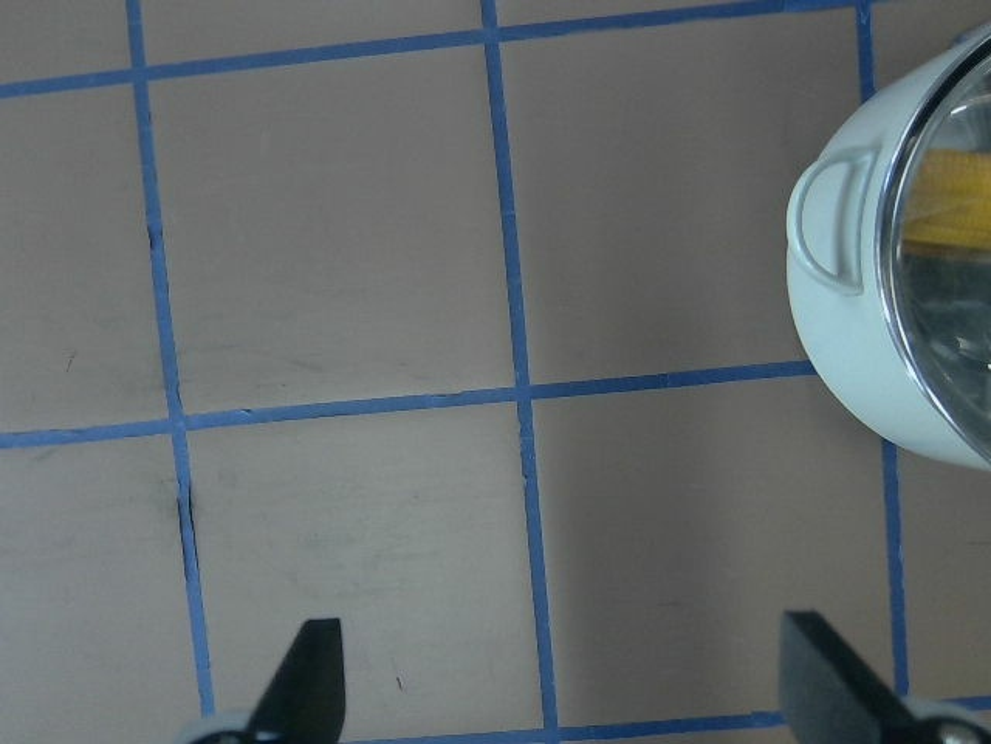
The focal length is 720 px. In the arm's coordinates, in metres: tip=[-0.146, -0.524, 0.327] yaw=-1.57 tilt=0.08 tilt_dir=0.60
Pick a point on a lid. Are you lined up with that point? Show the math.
Lid: at (934, 256)
Going straight down, the gripper lands at: (540, 441)
Gap right in the picture ≈ 0.224 m
Gap up in the picture ≈ 0.114 m
Picture right, in the arm's axes = (cos(yaw), sin(yaw)) = (cos(-1.57), sin(-1.57)) = (0.001, -1.000)
Picture up, in the arm's axes = (-sin(yaw), cos(yaw)) = (1.000, 0.001)
Move = gap right × picture right + gap up × picture up = 0.224 × (0.001, -1.000) + 0.114 × (1.000, 0.001) = (0.114, -0.224) m
Goal = tip + move = (-0.146, -0.524) + (0.114, -0.224) = (-0.032, -0.748) m
Length of the move = √(0.114² + (-0.224)²) = 0.251 m
Lined up (within 0.02 m)? 0.251 ≥ 0.02, so no
